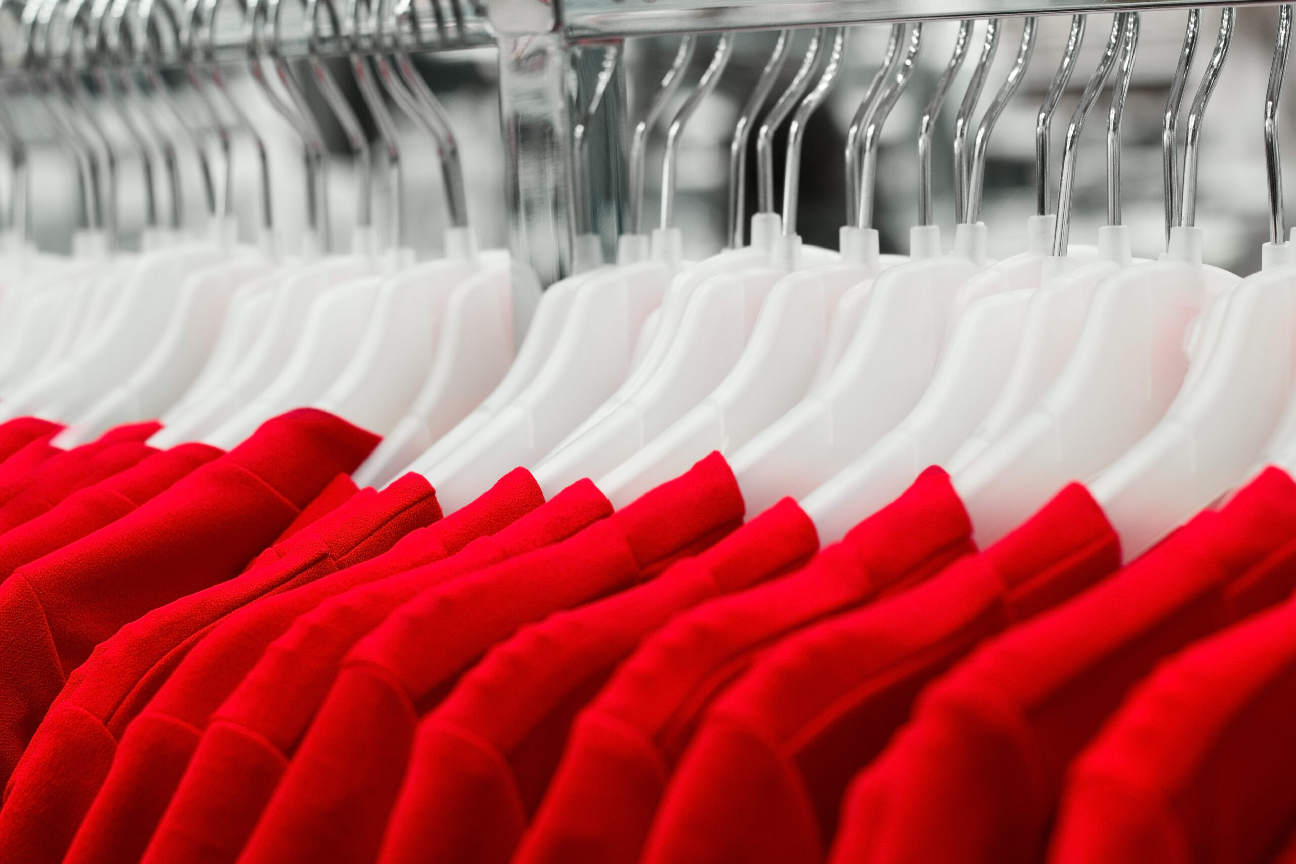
- What is the true length of the chrome hanger hook at column 1077, row 128, not its size in pixels?
- ~3.5 in.
- Depth to the chrome hanger hook at column 1077, row 128, please.
- ~26.6 in.
